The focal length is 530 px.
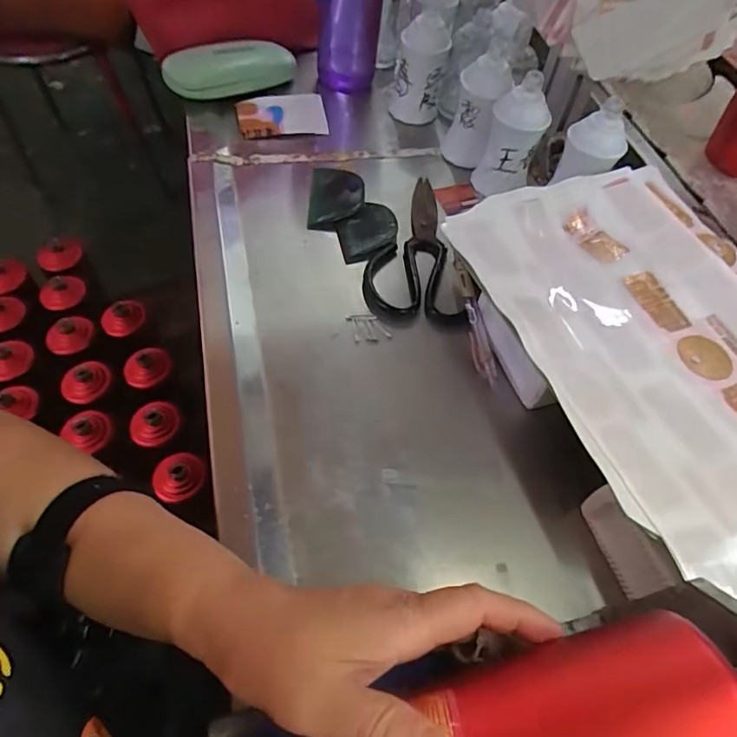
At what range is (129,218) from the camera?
1.364 m

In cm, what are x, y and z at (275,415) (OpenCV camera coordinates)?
(-7.0, 3.6, 40.0)

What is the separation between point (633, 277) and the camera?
1.456 ft

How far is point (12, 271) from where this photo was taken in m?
0.928

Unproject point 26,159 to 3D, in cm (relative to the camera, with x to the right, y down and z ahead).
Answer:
(-86.9, -53.0, 134.7)

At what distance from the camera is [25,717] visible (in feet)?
0.701

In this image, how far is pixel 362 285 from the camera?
1.563 feet

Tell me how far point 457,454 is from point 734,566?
176mm

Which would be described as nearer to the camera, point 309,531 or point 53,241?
point 309,531

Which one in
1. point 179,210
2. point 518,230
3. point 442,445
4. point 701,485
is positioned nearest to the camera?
point 701,485

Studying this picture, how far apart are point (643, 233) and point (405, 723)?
0.435 metres

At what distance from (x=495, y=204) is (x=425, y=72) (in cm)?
21.8

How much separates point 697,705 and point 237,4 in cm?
67.8

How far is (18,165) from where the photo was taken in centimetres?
134.8

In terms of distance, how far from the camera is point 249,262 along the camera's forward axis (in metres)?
0.483

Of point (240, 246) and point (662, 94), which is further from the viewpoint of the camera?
point (662, 94)

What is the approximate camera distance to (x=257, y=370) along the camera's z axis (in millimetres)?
417

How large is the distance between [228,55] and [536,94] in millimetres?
333

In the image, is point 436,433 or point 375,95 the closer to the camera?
point 436,433

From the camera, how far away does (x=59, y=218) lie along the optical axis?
1.369 m

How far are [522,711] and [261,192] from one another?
18.97 inches

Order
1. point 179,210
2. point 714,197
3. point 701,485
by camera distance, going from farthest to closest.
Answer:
1. point 179,210
2. point 714,197
3. point 701,485

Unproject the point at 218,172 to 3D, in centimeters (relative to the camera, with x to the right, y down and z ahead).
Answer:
(-15.1, -19.8, 53.4)
